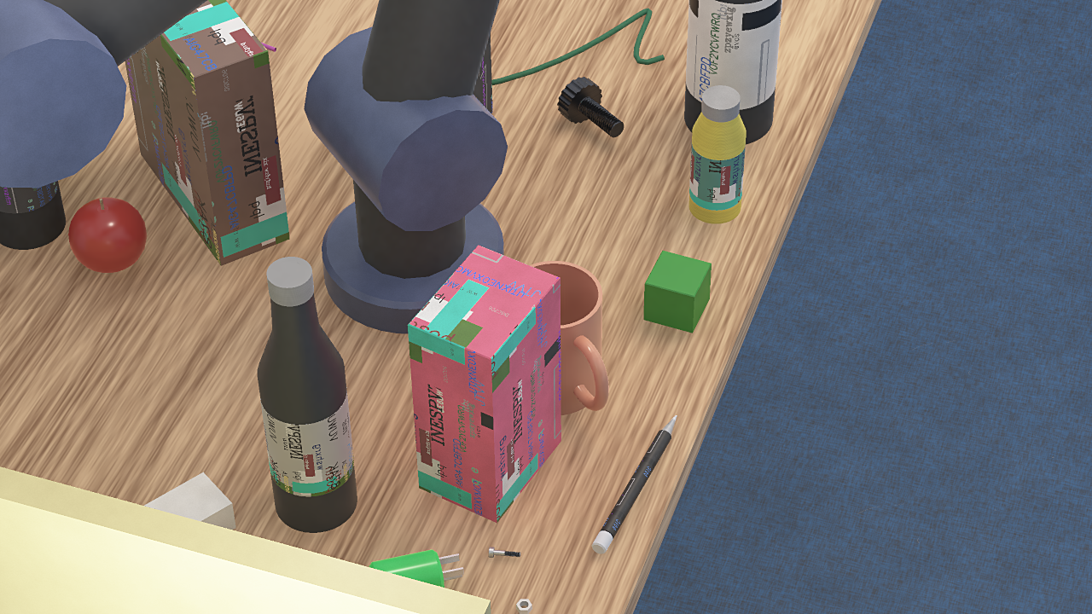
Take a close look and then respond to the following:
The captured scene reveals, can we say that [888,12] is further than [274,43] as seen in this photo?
Yes

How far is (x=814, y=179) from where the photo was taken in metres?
3.218

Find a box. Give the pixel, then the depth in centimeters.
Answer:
(212,129), 179.8 centimeters

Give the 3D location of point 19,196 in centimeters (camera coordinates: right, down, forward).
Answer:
(-41.8, -8.8, 187.0)

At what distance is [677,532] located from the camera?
2.774 meters

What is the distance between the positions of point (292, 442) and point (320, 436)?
2.0cm

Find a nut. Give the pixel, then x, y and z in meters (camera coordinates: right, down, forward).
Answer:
(524,603), at (-0.015, 0.207, 1.644)

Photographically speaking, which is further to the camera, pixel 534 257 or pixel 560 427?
pixel 534 257

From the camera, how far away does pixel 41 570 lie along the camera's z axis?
1304 mm

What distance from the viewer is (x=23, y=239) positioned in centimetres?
190.2

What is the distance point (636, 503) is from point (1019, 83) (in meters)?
1.817

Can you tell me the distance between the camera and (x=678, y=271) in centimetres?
182.6

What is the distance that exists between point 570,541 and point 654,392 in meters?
0.160

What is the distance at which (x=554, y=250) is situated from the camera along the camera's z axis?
190.4cm

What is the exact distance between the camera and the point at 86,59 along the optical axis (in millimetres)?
1433

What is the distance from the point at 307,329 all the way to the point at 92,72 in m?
0.238

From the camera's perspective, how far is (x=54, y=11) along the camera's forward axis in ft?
4.726

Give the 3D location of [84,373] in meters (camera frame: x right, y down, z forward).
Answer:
(-0.354, 0.051, 1.811)

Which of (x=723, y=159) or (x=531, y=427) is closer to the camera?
(x=531, y=427)
